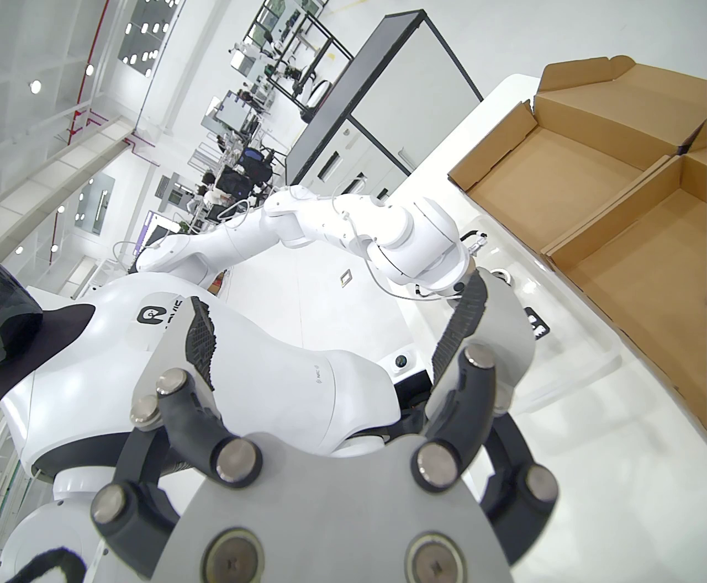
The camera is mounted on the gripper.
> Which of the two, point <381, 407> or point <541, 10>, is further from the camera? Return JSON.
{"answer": "point <541, 10>"}
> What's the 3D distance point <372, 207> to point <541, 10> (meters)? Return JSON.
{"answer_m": 2.43}
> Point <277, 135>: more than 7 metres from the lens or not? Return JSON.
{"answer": false}
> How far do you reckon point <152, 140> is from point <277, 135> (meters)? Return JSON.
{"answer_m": 2.57}
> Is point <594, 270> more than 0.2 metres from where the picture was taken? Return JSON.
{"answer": true}
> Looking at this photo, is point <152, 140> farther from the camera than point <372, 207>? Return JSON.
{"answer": true}
